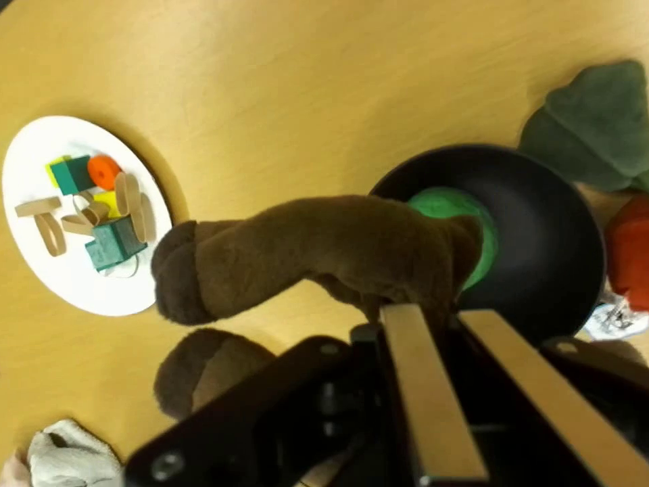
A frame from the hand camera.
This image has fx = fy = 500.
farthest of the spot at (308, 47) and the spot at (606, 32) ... the spot at (308, 47)
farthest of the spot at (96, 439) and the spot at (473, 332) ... the spot at (96, 439)
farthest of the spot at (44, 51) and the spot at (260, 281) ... the spot at (44, 51)
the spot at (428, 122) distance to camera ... 39 cm
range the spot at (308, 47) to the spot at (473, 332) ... 33 cm
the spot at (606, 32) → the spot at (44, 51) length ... 50 cm
